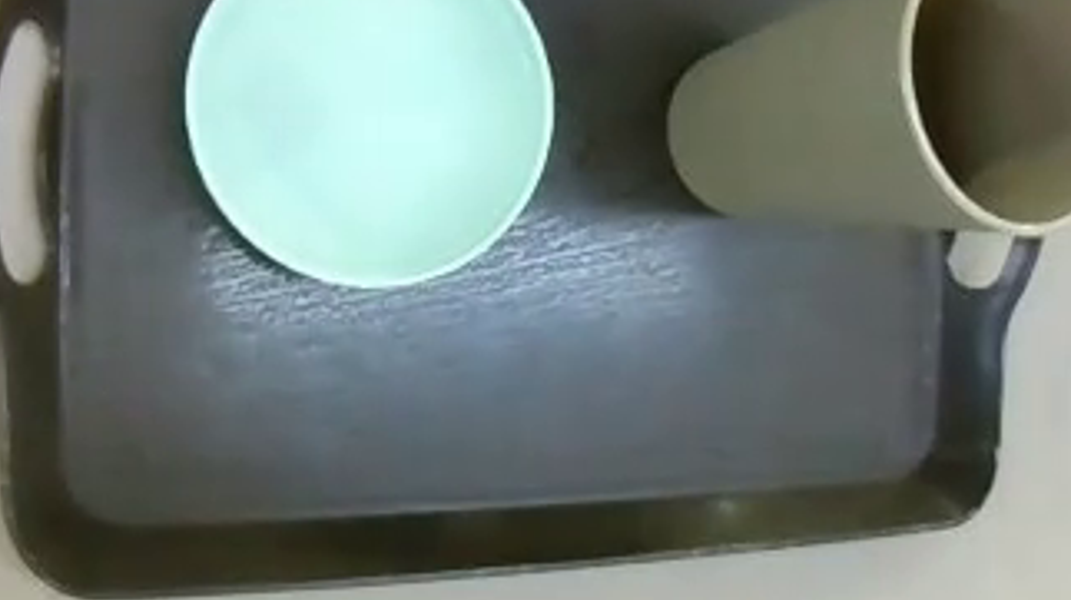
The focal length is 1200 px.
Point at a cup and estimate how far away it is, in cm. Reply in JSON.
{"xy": [913, 117], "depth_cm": 30.0}
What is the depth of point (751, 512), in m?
0.46
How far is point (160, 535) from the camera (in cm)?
39.0
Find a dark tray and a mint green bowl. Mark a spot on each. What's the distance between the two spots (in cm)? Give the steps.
Dark tray: at (654, 376), depth ~ 45.8 cm
Mint green bowl: at (369, 67), depth ~ 40.0 cm
Offset across the image ~ 14.6 cm
Depth offset = 45.8 - 40.0 = 5.8 cm
Total distance = sqrt(offset across the image**2 + depth offset**2) = sqrt(14.6**2 + 5.8**2) = 15.7 cm
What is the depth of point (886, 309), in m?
0.50
